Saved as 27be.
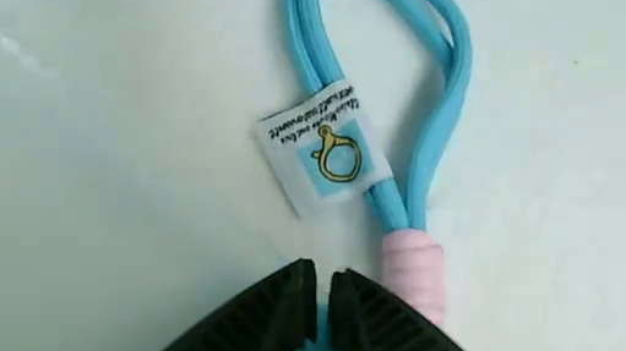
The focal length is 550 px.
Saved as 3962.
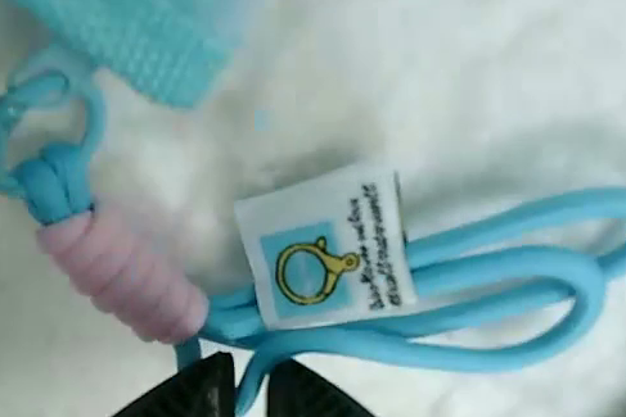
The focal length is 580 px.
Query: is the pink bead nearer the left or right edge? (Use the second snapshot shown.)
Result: Left
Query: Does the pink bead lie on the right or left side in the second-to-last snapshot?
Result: Right
